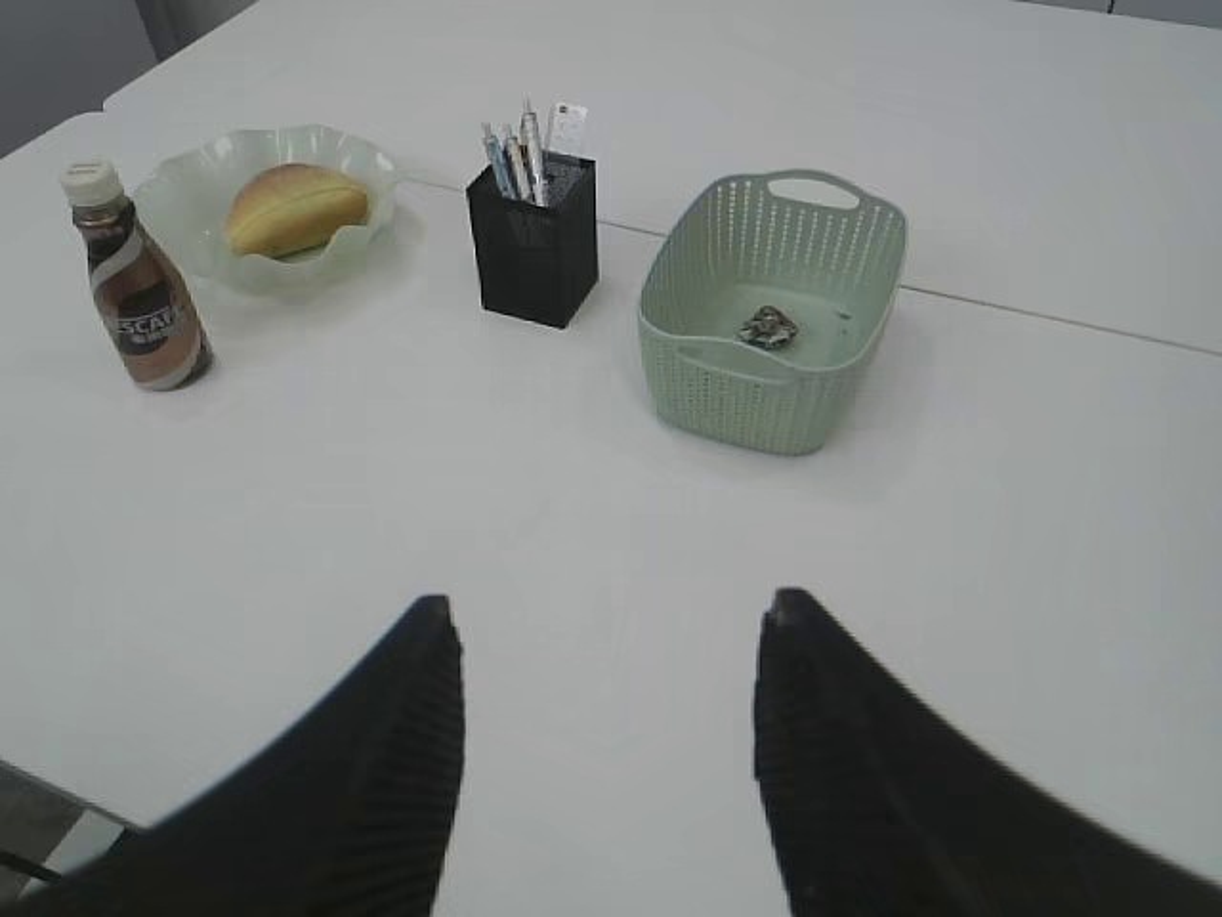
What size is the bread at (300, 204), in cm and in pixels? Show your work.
Real size ≈ 11.3 cm
Edge pixels: (225, 225), (363, 188)
Apparent size = sqrt((363 - 225)^2 + (225 - 188)^2) = 143 px
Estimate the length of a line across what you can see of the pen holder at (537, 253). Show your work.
Real size ≈ 9.5 cm
Edge pixels: (474, 243), (596, 239)
Apparent size = sqrt((596 - 474)^2 + (243 - 239)^2) = 122 px
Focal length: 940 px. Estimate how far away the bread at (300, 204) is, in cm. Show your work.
Depth = focal length * real size / apparent size = 940 * 11.3 / 143 = 74.3 cm
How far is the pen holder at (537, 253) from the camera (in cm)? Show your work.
Depth = focal length * real size / apparent size = 940 * 9.5 / 122 = 73.2 cm
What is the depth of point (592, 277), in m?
0.751
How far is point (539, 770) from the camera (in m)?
0.475
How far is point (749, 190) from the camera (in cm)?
71.1
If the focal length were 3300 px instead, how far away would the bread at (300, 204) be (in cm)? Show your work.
Depth = focal length * real size / apparent size = 3300 * 11.3 / 143 = 260.8 cm
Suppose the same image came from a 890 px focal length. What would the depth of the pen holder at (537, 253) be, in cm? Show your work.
Depth = focal length * real size / apparent size = 890 * 9.5 / 122 = 69.3 cm
